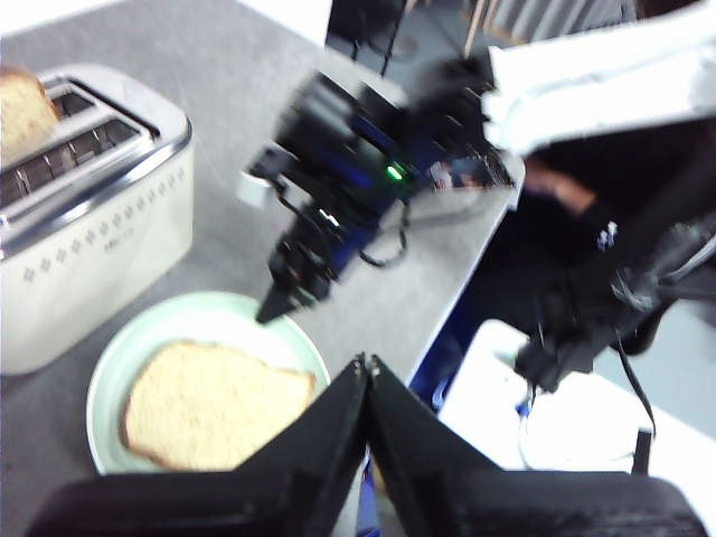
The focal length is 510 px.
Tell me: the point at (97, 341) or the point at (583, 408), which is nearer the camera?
the point at (97, 341)
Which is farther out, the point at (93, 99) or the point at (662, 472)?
the point at (662, 472)
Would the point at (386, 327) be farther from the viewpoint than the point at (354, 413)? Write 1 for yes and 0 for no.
1
